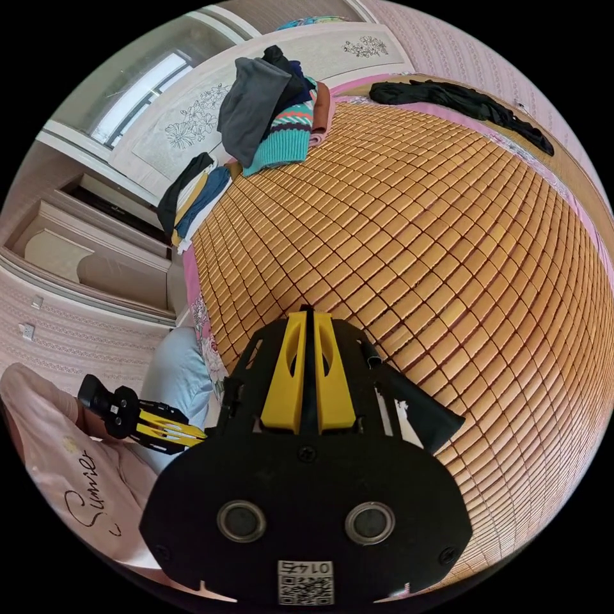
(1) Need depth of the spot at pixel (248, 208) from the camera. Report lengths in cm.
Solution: around 40.1 centimetres
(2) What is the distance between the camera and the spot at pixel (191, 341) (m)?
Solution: around 0.388 metres
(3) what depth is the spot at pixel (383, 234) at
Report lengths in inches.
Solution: around 9.3 inches
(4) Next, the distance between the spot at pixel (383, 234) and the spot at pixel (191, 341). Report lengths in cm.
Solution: around 46.7 centimetres
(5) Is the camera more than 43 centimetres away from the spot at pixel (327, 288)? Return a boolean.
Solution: false
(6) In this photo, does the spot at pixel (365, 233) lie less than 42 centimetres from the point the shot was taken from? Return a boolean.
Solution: true
